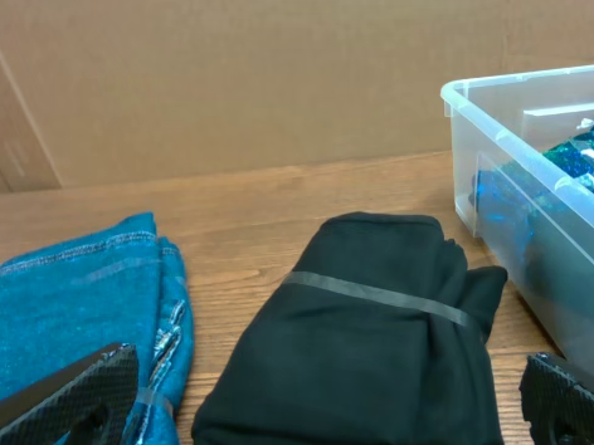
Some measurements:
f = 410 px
The distance from the camera to the point at (108, 299) is 33 centimetres.
The depth of the point at (73, 151) exceeds that of the point at (248, 274) by 24 centimetres.
Looking through the camera, the point at (582, 347) is about 24 centimetres away.
The real-world distance between the point at (34, 277) and the point at (207, 24) is approximately 36 centimetres.
Relative to the camera, the point at (207, 24) sits at a depth of 53 centimetres.
Measured from the camera, the point at (34, 277) sits behind the point at (534, 172) by 14 centimetres.
